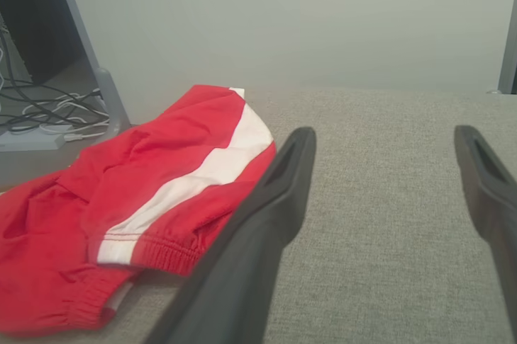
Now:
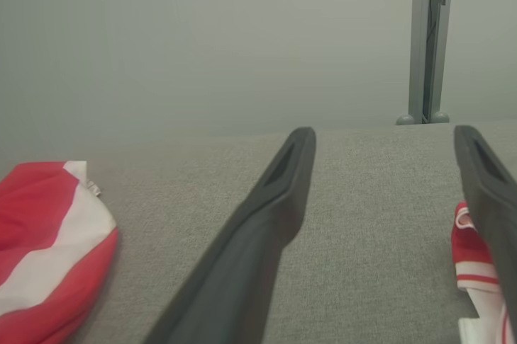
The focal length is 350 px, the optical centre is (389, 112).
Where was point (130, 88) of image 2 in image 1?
[250, 41]
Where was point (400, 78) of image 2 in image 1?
[494, 53]
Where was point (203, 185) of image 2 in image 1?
[333, 120]
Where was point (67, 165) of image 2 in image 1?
[234, 90]
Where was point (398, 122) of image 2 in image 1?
[489, 93]
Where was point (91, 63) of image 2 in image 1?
[222, 16]
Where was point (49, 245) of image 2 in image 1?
[226, 146]
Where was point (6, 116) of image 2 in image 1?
[148, 57]
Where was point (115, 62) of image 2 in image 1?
[241, 17]
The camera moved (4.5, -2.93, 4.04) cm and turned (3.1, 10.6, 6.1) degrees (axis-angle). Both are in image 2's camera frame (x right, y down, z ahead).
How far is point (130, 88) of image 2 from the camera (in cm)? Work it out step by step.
Same point in image 1: (250, 41)
Lens distortion: too large to triangulate
Depth by eye ≈ 66.0 cm
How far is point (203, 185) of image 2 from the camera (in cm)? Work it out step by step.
Same point in image 1: (333, 120)
Lens distortion: small
Without the rotation = (333, 120) rotated by (-3.1, -10.6, -6.1) degrees = (266, 150)
Parallax in x = 266 − 203 = 63 px
Pixels from centre = 266 − 389 = -123 px
Depth = (focal length × move right − pixels from centre × move ahead) ÷ parallax = (350 × 4.5 − (-123) × 4.04) ÷ 63 = (1575 − (-496.92)) ÷ 63 = 2071.92 ÷ 63 = 32.9 cm
